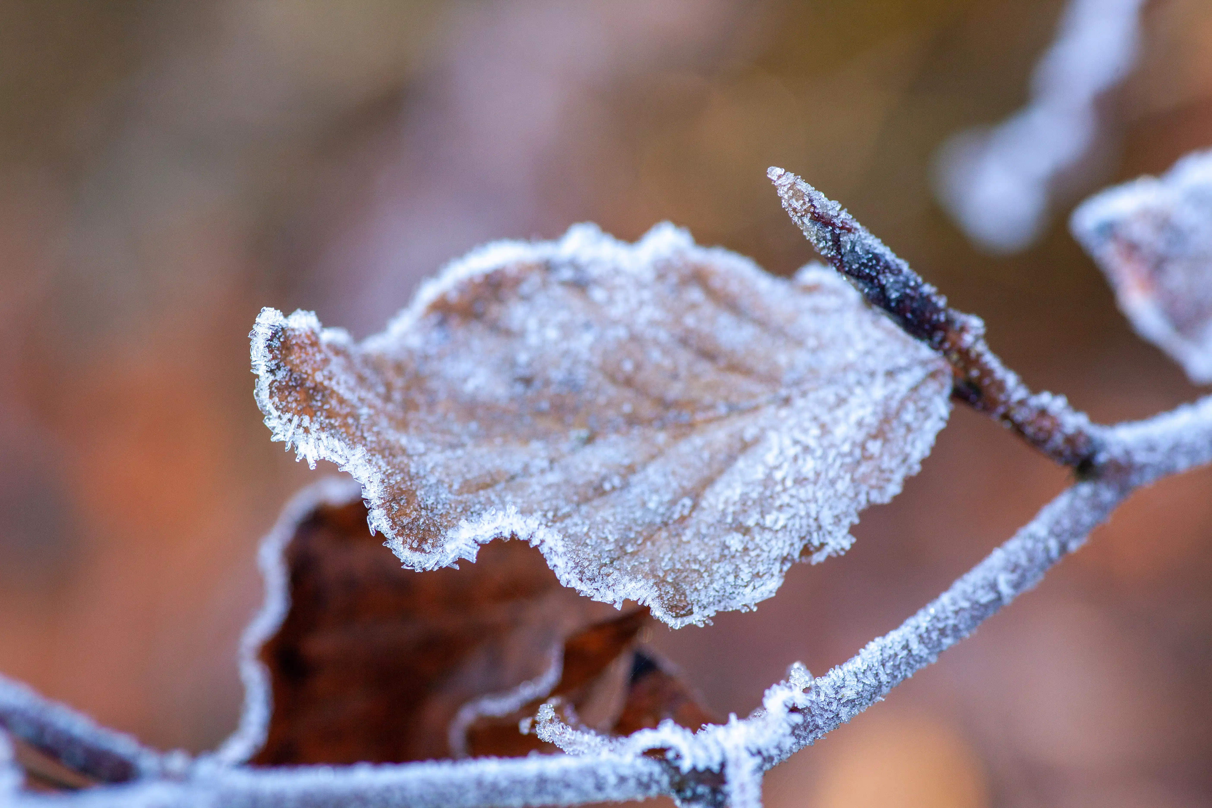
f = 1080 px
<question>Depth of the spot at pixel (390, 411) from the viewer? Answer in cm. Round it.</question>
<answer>Around 9 centimetres.</answer>
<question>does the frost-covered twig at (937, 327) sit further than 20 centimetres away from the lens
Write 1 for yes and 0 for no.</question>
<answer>0</answer>
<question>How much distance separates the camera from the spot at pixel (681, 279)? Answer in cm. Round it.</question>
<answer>Around 10 centimetres.</answer>
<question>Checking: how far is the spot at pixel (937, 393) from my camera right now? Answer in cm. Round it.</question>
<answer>Around 9 centimetres.</answer>
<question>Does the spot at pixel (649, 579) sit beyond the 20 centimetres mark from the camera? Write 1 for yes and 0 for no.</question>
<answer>0</answer>
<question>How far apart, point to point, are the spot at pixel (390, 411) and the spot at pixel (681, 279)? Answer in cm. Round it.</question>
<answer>Around 3 centimetres.</answer>
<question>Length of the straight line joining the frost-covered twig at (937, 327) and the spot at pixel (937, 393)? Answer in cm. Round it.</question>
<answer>Around 1 centimetre.</answer>
